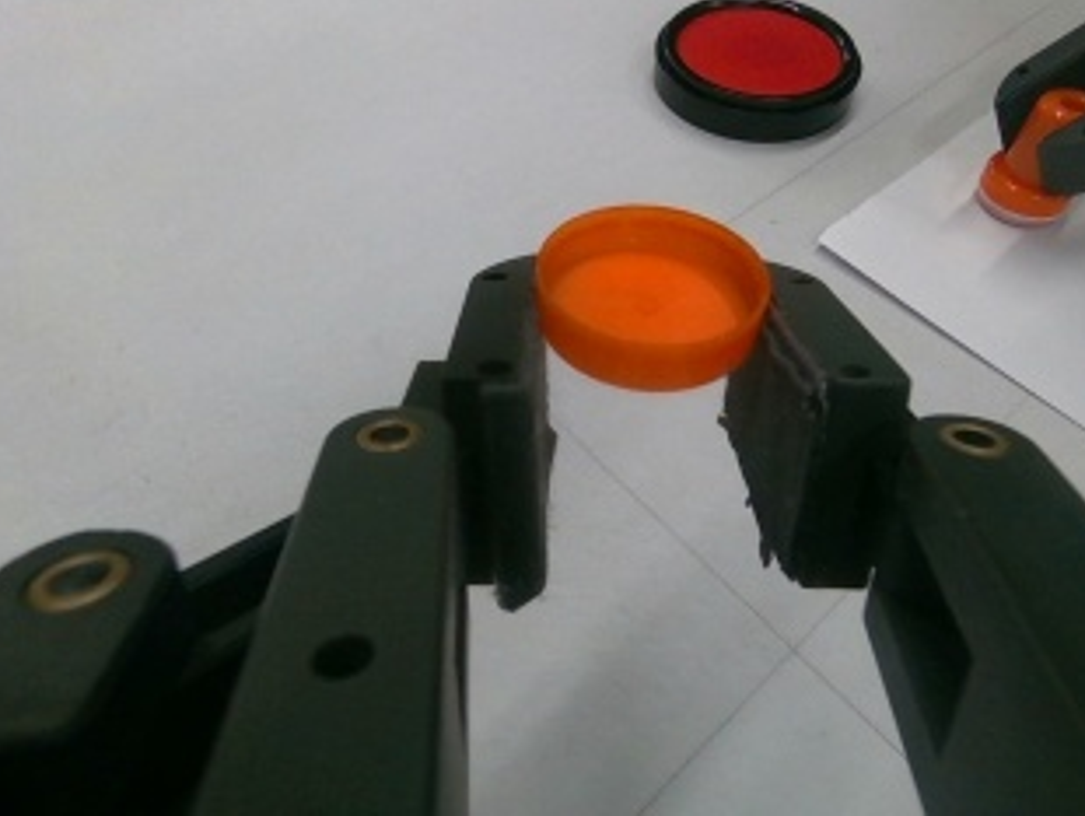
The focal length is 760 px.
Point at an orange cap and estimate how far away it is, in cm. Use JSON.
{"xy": [1013, 194], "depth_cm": 22.0}
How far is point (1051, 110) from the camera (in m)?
0.20
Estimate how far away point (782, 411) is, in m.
0.10
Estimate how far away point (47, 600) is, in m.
0.06
